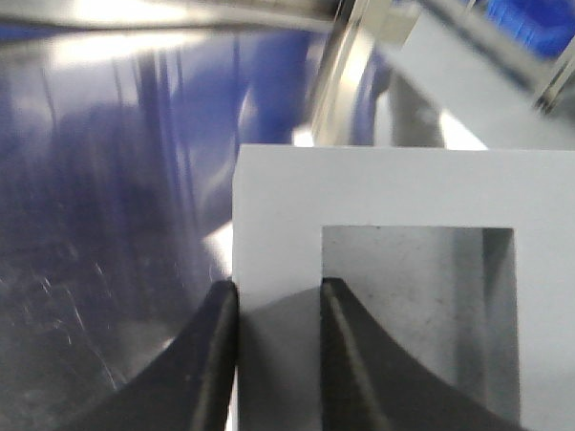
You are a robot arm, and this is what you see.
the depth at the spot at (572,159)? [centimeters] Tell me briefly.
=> Looking through the camera, the spot at (572,159) is about 10.4 cm away.
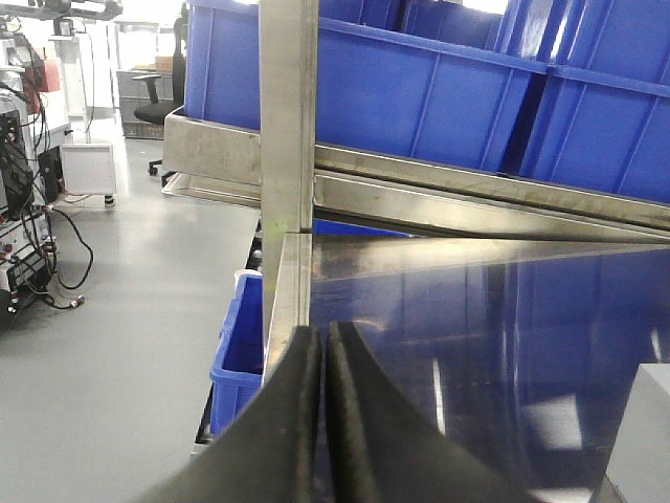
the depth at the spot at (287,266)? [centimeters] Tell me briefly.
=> Looking through the camera, the spot at (287,266) is about 55.2 cm away.
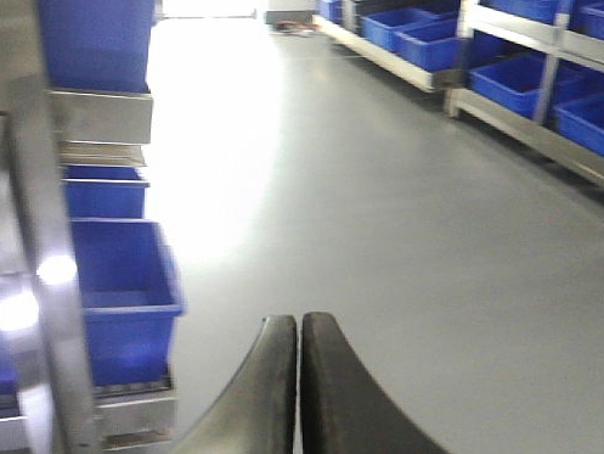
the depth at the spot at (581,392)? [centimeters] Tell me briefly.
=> Looking through the camera, the spot at (581,392) is about 147.0 cm away.
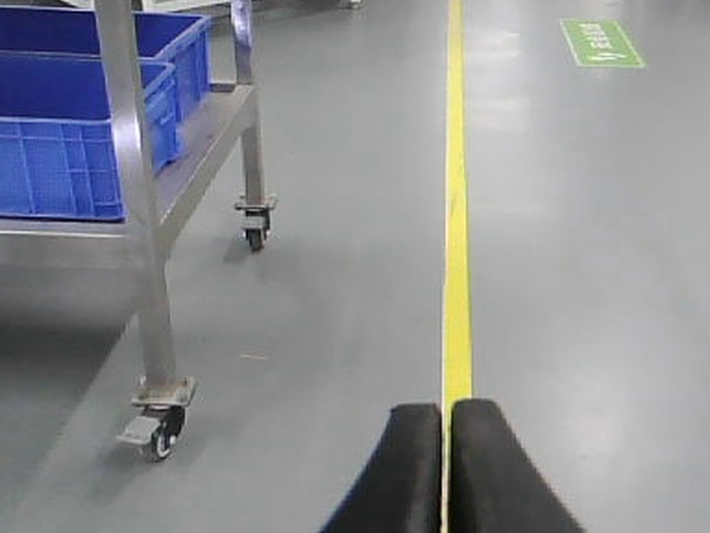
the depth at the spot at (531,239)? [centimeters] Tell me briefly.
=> Looking through the camera, the spot at (531,239) is about 225.1 cm away.
